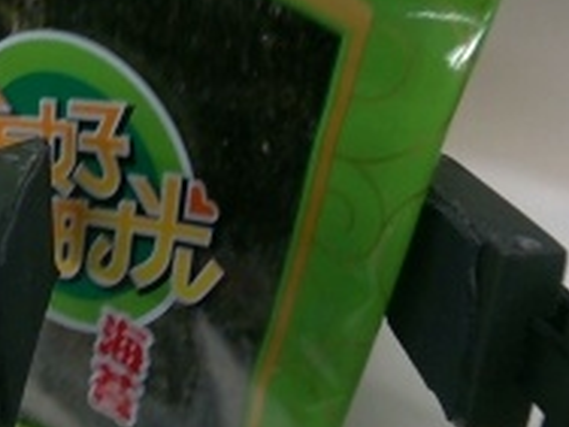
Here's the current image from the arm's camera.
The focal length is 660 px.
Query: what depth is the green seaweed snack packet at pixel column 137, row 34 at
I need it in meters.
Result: Roughly 0.079 meters.
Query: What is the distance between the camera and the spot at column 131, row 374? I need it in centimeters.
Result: Roughly 9.8 centimeters.
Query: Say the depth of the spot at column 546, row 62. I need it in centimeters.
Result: Roughly 12.0 centimeters.
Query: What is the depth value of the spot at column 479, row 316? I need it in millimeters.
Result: Roughly 79 millimeters.
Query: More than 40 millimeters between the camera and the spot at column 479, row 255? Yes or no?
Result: Yes.
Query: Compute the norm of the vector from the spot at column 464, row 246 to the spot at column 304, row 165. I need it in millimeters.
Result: Roughly 20 millimeters.
